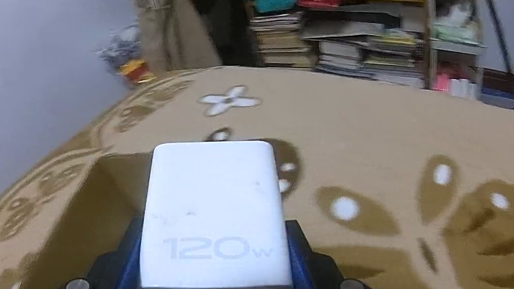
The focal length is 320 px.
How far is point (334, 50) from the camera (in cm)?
104.9
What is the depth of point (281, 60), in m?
1.175
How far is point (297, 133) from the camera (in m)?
0.391
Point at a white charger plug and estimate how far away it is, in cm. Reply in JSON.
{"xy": [213, 234], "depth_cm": 9.9}
